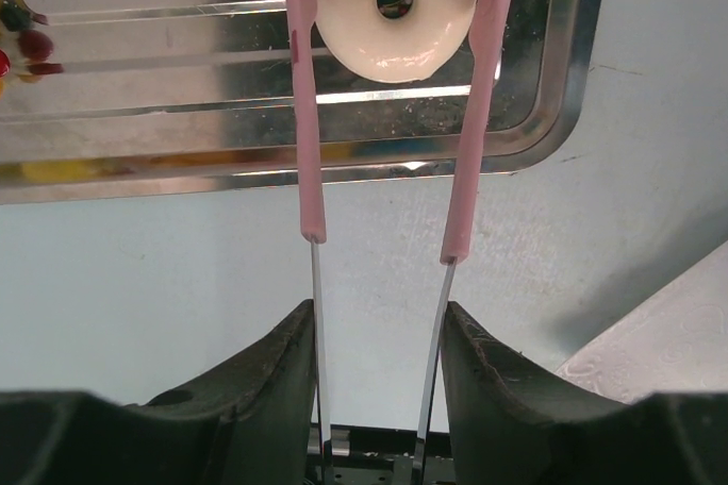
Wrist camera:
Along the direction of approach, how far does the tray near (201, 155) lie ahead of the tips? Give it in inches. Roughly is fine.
5

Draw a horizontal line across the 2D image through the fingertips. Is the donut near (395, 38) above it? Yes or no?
yes

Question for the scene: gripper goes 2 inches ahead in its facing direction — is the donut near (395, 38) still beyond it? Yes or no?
yes

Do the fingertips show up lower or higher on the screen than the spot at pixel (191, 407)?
higher

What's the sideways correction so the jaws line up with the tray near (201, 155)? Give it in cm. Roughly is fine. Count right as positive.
-10

